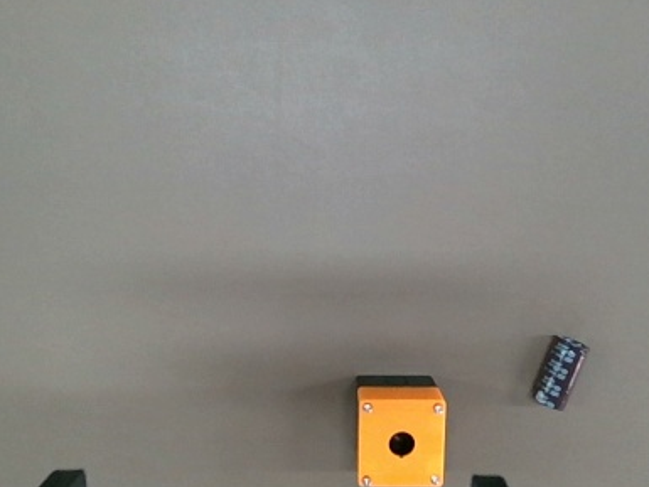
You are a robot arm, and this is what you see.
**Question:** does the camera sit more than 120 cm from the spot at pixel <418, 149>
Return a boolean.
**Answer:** False

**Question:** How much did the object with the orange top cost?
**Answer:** I can't tell its price from the photo.

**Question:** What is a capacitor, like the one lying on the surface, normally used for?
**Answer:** It is used to store and release electrical charge in a circuit.

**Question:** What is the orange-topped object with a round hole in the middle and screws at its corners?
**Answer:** An empty push-button enclosure

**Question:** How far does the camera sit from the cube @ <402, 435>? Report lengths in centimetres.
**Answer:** Somewhere near 55.6 cm.

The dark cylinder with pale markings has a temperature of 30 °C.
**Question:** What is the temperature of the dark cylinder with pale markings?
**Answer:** Its temperature is 30 °C.

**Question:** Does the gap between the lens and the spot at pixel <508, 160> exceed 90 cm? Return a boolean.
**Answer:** False

